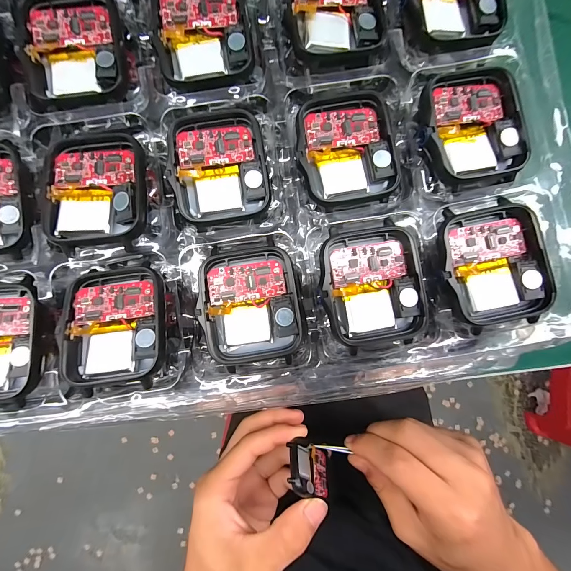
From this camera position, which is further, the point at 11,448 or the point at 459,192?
the point at 11,448

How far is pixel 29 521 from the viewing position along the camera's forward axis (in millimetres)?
831

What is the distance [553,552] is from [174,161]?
5.109 feet

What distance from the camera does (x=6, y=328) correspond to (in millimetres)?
112

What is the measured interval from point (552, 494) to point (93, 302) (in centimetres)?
139.8

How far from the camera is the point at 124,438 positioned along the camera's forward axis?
858 mm

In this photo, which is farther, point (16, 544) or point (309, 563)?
point (16, 544)

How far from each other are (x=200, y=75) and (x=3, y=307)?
0.394 feet

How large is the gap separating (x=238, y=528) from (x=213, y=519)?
1.8cm

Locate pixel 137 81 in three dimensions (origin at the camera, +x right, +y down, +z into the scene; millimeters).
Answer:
(-62, -85, 122)

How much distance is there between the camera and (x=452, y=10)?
118 millimetres

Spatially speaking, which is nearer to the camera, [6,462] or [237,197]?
[237,197]

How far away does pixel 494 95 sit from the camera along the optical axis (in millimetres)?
117

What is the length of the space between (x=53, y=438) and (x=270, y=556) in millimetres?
996

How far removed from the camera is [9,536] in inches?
31.82

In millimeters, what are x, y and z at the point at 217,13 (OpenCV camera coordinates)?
(-27, -111, 118)

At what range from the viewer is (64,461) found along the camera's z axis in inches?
33.91

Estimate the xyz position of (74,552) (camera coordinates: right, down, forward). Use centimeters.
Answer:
(-60.6, 76.5, 83.5)

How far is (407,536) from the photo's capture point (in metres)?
0.201

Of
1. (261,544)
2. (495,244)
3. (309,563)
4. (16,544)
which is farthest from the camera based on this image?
(16,544)

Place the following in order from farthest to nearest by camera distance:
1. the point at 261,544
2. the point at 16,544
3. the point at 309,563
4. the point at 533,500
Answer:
the point at 533,500, the point at 16,544, the point at 309,563, the point at 261,544

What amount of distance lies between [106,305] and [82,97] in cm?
8.4

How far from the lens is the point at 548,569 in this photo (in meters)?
0.215
